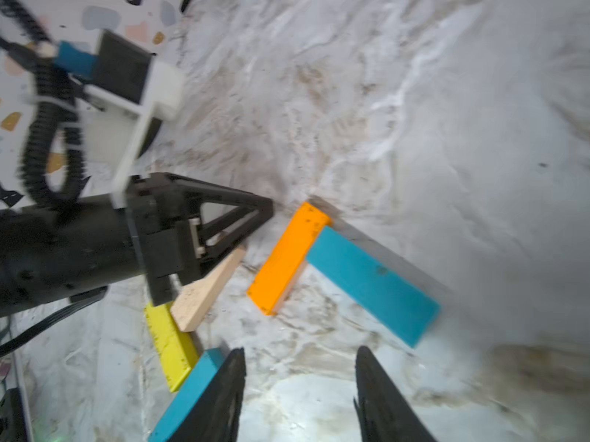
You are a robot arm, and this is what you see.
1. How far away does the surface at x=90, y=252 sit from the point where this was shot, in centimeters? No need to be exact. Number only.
15
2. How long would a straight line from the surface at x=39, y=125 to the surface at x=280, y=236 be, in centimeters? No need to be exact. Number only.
16
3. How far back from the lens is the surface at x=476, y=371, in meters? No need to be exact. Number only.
0.14
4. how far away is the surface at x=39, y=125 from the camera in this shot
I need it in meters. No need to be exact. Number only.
0.13
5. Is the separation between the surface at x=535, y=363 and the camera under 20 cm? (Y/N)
Y
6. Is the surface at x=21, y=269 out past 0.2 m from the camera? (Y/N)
N
